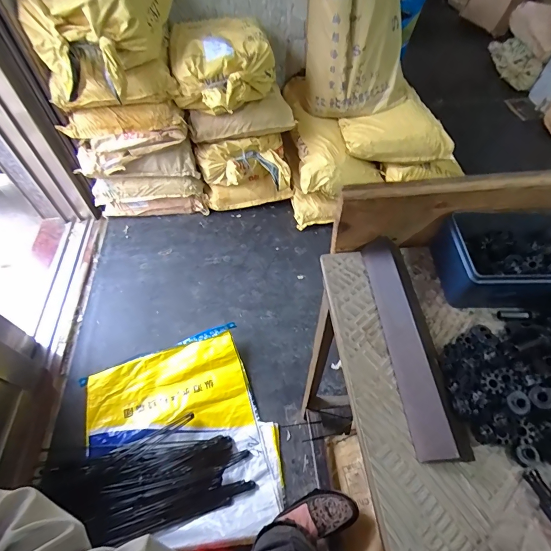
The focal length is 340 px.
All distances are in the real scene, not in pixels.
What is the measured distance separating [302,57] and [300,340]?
137.8 centimetres

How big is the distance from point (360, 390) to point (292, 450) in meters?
0.82

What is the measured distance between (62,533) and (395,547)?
263 millimetres

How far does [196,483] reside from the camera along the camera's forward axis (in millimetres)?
946

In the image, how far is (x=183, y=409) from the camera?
109.4cm

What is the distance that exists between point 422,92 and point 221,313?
82.74 inches

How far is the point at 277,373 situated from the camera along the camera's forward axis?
1.16 meters

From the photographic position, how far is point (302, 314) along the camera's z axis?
4.361 ft

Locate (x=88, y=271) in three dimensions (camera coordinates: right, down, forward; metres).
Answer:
(-0.885, -0.019, 1.591)

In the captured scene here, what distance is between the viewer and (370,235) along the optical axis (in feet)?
1.38

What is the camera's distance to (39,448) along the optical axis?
41.41 inches

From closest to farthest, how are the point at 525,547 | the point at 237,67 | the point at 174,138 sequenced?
the point at 525,547 < the point at 237,67 < the point at 174,138

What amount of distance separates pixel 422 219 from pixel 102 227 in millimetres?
1718

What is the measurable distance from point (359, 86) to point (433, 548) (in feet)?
4.99

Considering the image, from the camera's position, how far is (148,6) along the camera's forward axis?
1.02 m

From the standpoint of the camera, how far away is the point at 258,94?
1.28 meters

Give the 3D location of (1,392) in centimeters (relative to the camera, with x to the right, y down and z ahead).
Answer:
(-85.1, 36.5, 104.4)

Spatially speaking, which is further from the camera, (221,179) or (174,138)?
(221,179)

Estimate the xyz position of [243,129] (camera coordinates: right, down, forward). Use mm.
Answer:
(-131, -600, 1382)

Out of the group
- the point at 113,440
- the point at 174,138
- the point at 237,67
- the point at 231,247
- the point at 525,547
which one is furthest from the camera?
the point at 231,247

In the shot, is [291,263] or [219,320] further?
[291,263]

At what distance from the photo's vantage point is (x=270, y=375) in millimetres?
1157

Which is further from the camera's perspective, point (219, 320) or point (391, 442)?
point (219, 320)
